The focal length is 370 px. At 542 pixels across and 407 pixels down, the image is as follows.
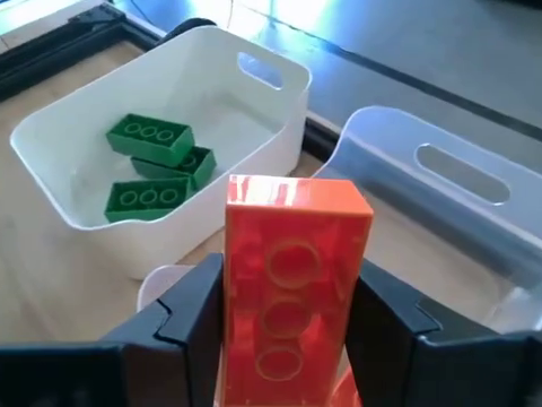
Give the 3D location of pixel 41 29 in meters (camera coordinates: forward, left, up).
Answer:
(0.509, 0.340, 0.256)

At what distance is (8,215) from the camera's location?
30.8cm

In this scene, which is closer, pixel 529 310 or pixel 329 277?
pixel 329 277

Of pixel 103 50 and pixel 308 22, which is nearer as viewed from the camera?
pixel 103 50

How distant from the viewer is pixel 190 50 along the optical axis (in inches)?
12.80

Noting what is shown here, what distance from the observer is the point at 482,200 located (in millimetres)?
240

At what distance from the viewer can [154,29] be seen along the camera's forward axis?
468 mm

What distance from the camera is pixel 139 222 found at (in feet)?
0.67

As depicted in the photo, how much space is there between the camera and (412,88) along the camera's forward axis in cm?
179.7

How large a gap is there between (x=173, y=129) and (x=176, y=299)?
0.816ft

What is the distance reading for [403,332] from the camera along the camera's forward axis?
6.4cm

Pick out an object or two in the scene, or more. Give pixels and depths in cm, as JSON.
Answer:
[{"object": "red block", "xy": [296, 271], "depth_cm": 8.1}]

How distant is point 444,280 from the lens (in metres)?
0.26

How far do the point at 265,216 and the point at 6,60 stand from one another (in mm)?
527

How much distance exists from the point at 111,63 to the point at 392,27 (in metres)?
2.11

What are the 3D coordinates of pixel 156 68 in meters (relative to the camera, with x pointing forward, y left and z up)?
(0.312, 0.101, 0.119)

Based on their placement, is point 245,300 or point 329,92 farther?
point 329,92

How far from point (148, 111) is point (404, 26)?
225.3cm
